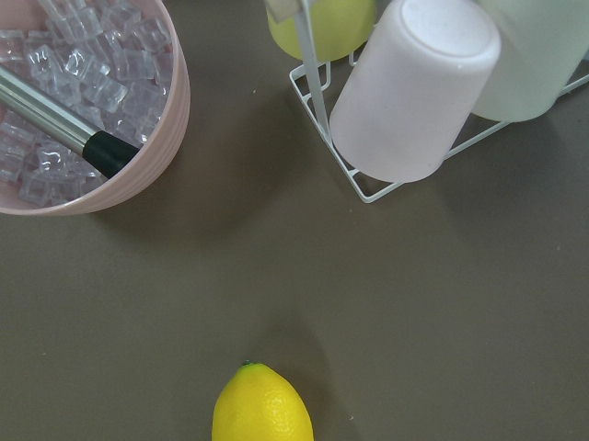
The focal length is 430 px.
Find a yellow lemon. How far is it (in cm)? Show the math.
Location: (259, 408)
Opposite edges: (217, 401), (302, 401)
Size in the image = 302 - 217 = 85 px
True size: about 5.8 cm
Depth = focal length * true size / size in the image = 430 * 5.8 / 85 = 29.3 cm
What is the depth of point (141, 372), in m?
0.351
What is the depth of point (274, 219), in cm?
36.0
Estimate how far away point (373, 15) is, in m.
0.282
